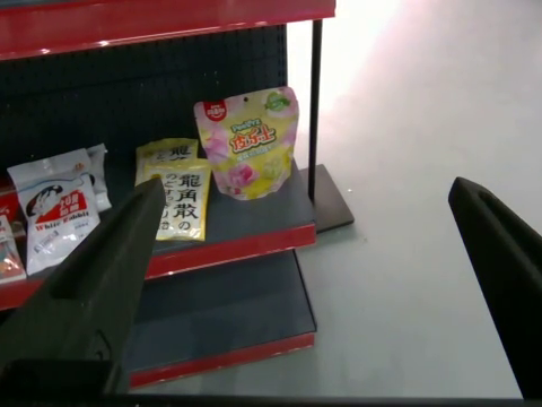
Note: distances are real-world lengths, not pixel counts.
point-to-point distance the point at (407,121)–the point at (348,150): 0.35 m
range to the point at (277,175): 0.72 m
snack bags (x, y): (248,143)
